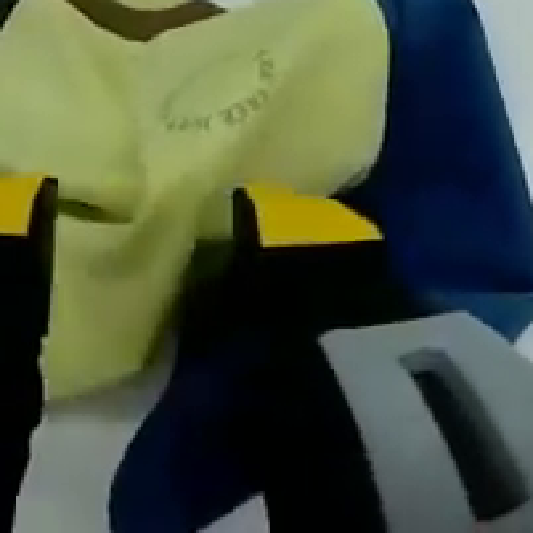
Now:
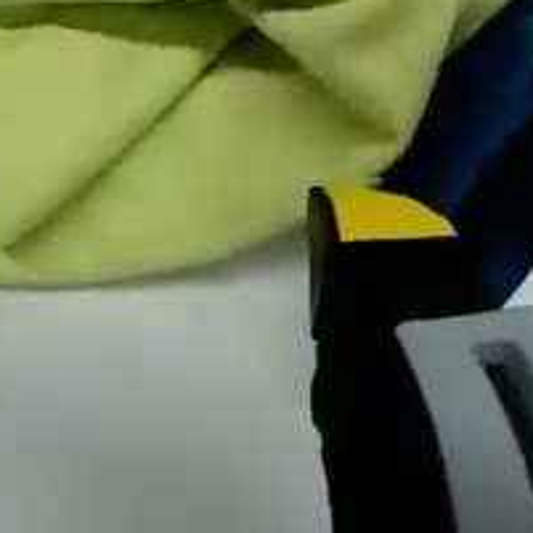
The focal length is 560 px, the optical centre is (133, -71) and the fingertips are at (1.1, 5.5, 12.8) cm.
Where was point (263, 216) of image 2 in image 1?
[79, 373]
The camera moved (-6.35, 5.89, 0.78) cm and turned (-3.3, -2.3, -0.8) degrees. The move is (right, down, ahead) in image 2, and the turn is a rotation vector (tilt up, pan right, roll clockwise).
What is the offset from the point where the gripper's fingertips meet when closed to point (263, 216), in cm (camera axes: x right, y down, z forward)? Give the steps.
In image 1: (79, 373)
Lens distortion: too large to triangulate
Estimated depth ≈ 15.0 cm
Right of the camera ≈ 3.9 cm
Down from the camera ≈ 8.6 cm
From the fingertips = (right, down, depth) − fingertips = (3.9, 8.6, 15.0) − (1.1, 5.5, 12.8) = (2.8, 3.1, 2.2) cm
Between the fingers? no
